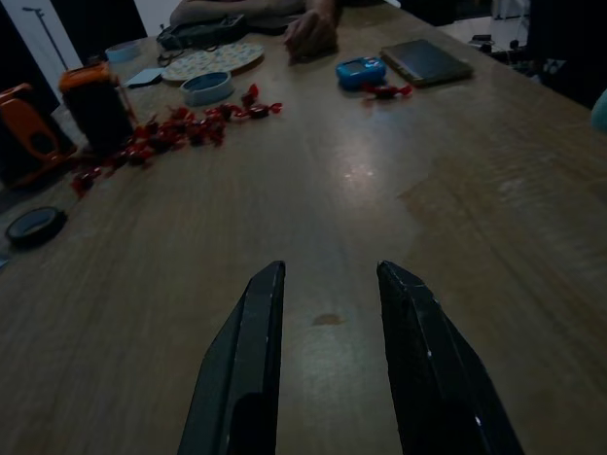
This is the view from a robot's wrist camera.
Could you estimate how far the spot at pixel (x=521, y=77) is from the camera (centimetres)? 43.3
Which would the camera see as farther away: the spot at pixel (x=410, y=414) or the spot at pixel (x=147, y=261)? spot at pixel (x=147, y=261)
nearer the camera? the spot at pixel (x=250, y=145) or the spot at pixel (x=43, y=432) spot at pixel (x=43, y=432)
